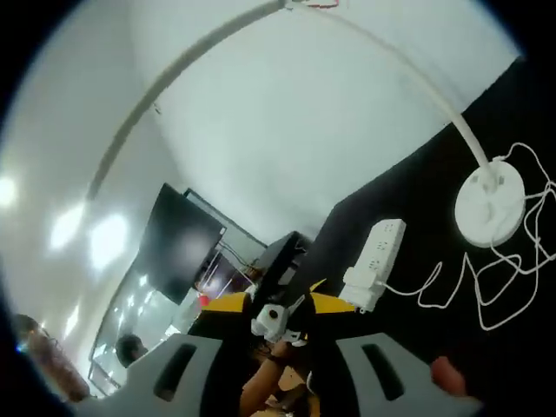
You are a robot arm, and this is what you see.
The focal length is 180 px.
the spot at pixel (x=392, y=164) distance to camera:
0.558 metres
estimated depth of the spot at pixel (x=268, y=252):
2.158 metres
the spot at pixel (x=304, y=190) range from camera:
1.046 metres
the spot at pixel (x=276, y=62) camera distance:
0.466 metres
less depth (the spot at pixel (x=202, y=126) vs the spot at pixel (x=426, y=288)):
the spot at pixel (x=426, y=288)
